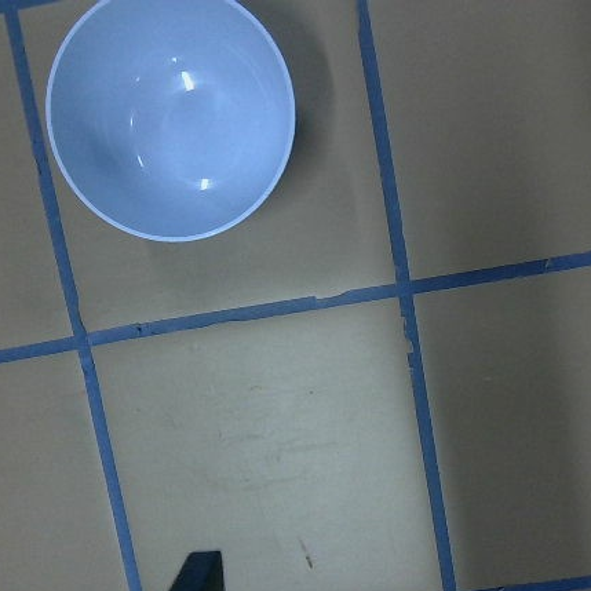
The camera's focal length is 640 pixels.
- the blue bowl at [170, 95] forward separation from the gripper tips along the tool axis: 0.295 meters
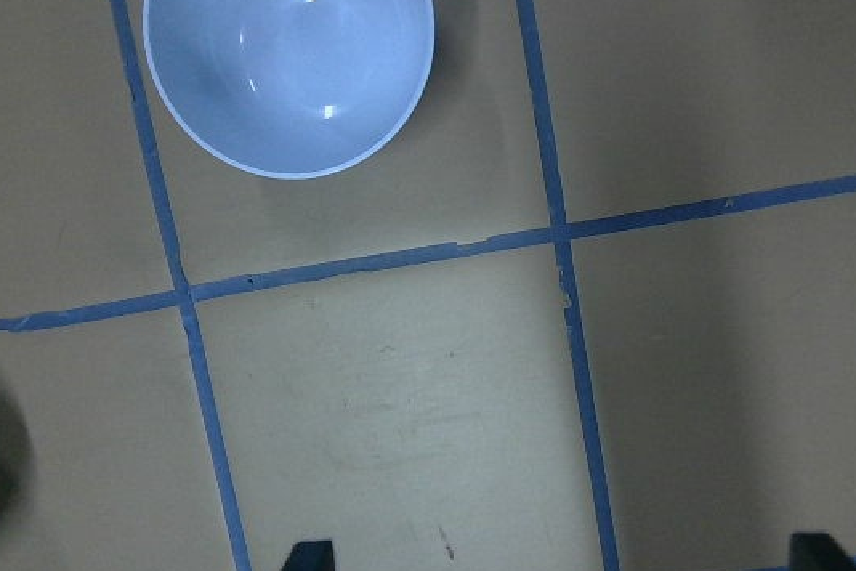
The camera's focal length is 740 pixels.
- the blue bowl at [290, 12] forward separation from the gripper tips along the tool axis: 0.294 meters
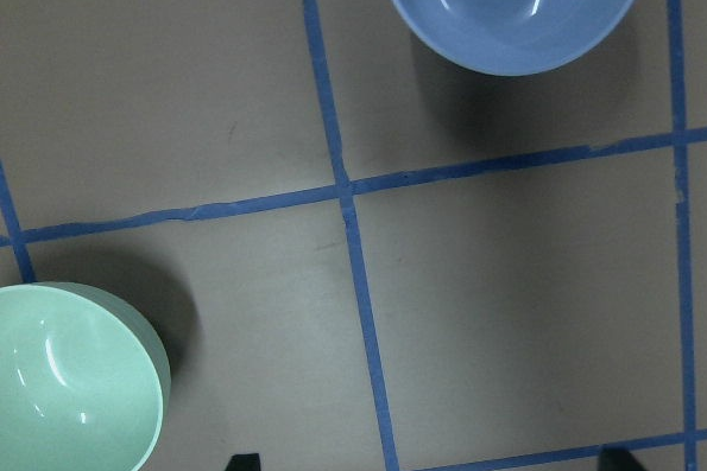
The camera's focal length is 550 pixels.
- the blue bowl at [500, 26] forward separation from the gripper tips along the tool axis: 0.222 meters
